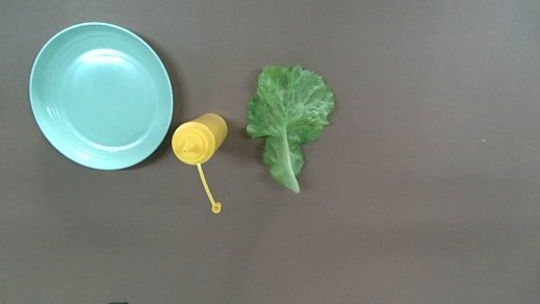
1. If the gripper were lined up over the green lettuce leaf near [290, 106] but meant to reach the yellow squeeze bottle near [198, 137], which way should it shift in the image, left or right?
left
2. To tow the mint-green plate near [101, 85] toward the nearer side edge of the picture, do you pull it left?
yes
3. Putting the green lettuce leaf near [290, 106] into the spot the yellow squeeze bottle near [198, 137] currently occupies means moving it which way in the image, left or right?
left
